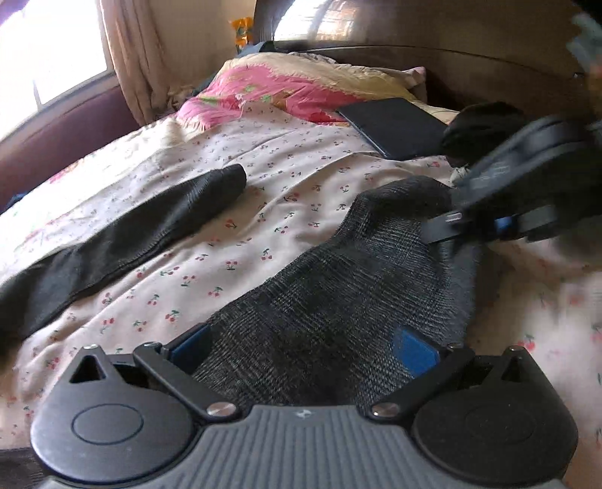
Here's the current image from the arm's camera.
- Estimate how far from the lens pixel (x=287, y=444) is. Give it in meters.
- 0.049 meters
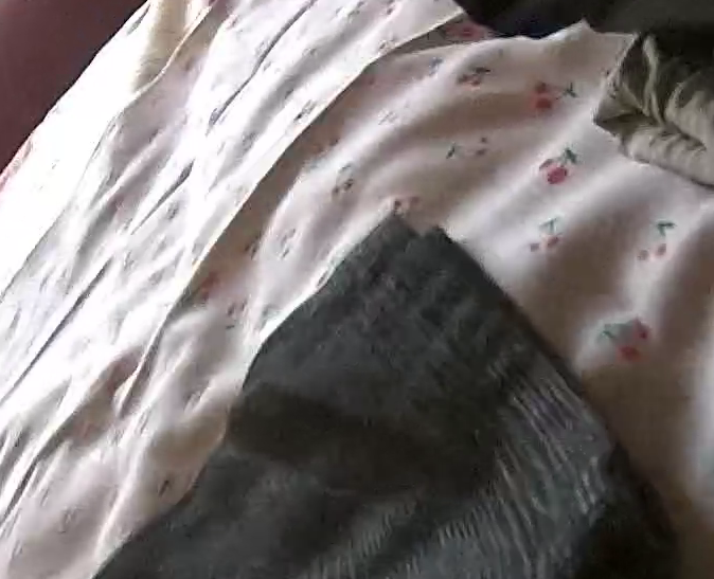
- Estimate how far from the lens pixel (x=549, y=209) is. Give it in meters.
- 0.192 meters
